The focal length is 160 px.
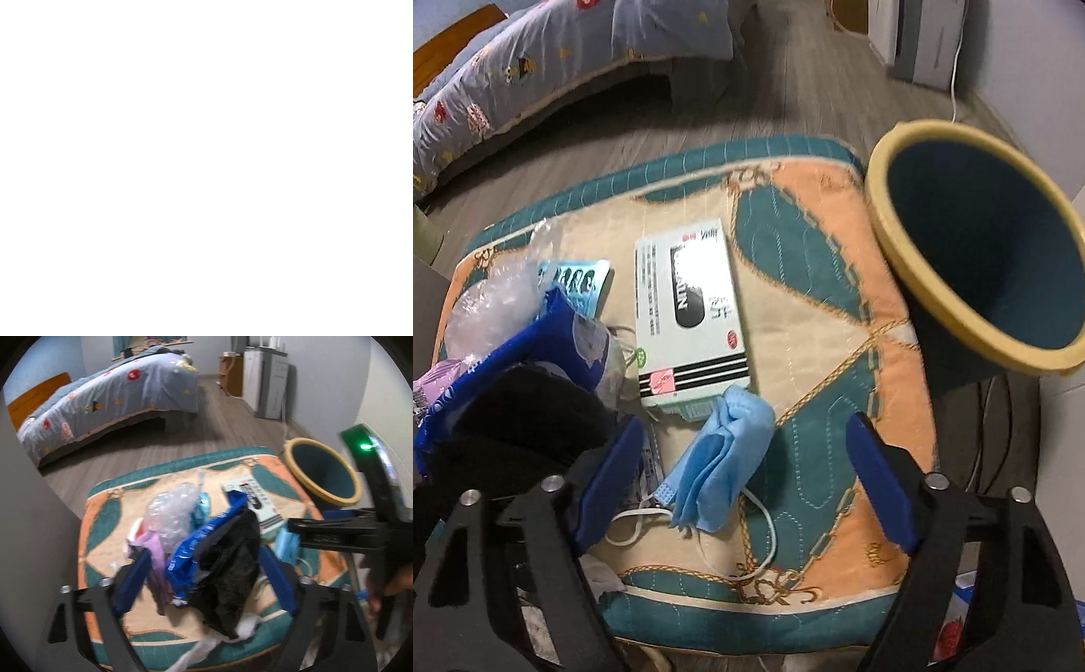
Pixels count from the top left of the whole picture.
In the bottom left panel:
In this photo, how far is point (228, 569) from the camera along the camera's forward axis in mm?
141

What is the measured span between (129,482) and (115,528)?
112 mm

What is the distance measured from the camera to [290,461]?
33.2cm

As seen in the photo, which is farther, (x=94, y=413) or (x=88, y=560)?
(x=94, y=413)

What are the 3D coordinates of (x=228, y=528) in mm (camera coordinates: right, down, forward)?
(23, 22, 160)

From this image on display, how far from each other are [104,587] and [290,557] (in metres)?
0.229

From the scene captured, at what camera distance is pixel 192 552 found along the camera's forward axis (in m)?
0.143

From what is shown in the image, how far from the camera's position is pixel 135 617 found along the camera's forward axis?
0.185 meters

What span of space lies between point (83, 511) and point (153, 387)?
71.6 centimetres

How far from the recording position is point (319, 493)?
28.0cm

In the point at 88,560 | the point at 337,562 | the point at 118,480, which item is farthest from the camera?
the point at 118,480

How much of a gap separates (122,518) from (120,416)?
77.5cm

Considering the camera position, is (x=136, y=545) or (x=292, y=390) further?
(x=292, y=390)

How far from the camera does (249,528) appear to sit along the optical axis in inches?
7.04

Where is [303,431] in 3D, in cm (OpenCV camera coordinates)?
(66.9, -52.2, 86.2)

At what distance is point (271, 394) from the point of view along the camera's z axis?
89.2cm

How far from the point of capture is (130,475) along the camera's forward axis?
347mm
